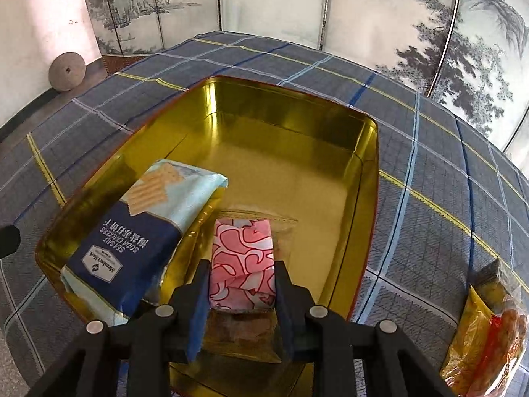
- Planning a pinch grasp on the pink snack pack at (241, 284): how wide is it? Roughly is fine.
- 29 millimetres, roughly.
